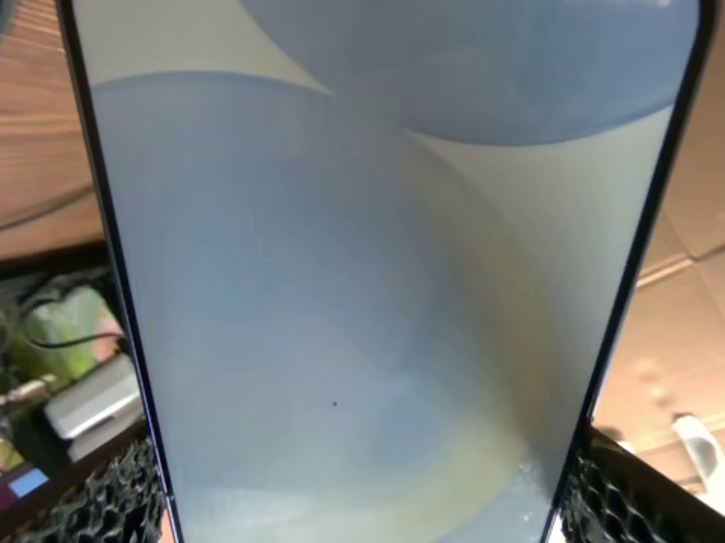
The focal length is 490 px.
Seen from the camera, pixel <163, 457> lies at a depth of 3in.
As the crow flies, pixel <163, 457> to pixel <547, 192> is 3in.
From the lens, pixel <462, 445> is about 3in away.
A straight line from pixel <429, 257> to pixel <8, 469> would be 69in long.
